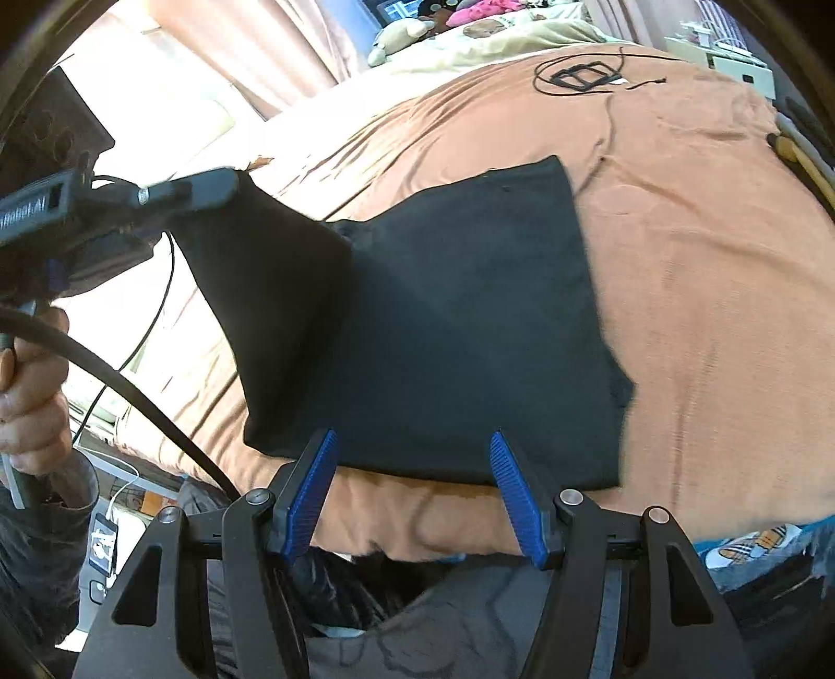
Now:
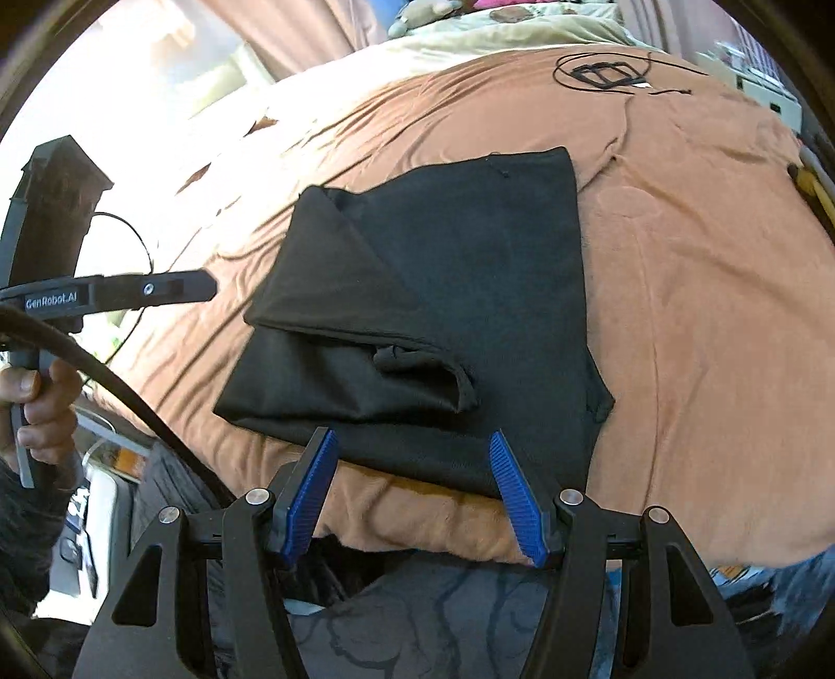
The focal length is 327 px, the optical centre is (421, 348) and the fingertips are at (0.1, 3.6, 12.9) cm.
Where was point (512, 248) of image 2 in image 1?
[520, 259]
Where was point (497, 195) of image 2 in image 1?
[499, 210]
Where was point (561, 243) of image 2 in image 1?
[566, 248]
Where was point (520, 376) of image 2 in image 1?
[539, 375]
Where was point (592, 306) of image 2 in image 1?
[602, 303]
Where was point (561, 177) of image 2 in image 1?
[557, 185]
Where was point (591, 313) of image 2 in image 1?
[602, 309]
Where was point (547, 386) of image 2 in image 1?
[570, 382]
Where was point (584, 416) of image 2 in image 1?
[607, 404]
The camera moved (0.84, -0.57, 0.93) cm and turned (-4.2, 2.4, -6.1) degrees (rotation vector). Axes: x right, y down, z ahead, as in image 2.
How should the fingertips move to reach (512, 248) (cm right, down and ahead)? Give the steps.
In image 1: (520, 259)
Lens distortion: small
Without the rotation = (520, 259) rotated by (4.2, -2.4, 6.1) degrees = (517, 245)
Shift in x = 517 - 512 = 5 px, too small to triangulate
Depth by eye ~ 22.3 cm
Right of the camera ~ 6.6 cm
Down from the camera ~ -7.3 cm
From the fingertips = (right, down, depth) - fingertips = (6.6, -7.3, 22.3) - (0.1, 3.6, 12.9) = (6.5, -10.9, 9.4) cm
Is that point where the fingertips would close? no
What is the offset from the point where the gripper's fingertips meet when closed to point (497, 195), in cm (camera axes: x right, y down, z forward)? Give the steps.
In image 1: (499, 210)
Lens distortion: too large to triangulate
Depth by eye ~ 25.7 cm
Right of the camera ~ 6.6 cm
Down from the camera ~ -13.3 cm
From the fingertips = (right, down, depth) - fingertips = (6.6, -13.3, 25.7) - (0.1, 3.6, 12.9) = (6.5, -16.9, 12.8) cm
Is that point where the fingertips would close? no
